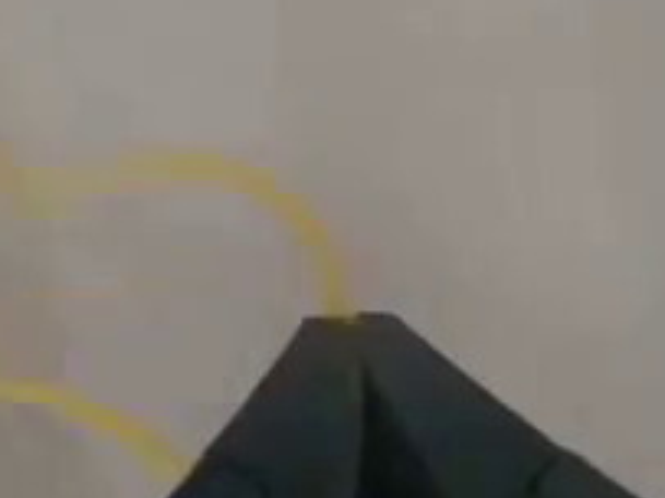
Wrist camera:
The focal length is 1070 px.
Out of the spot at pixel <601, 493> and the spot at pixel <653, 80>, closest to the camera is the spot at pixel <601, 493>.
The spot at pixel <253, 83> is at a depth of seventeen centimetres.
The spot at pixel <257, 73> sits seventeen centimetres from the camera.
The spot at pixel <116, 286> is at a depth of seventeen centimetres.
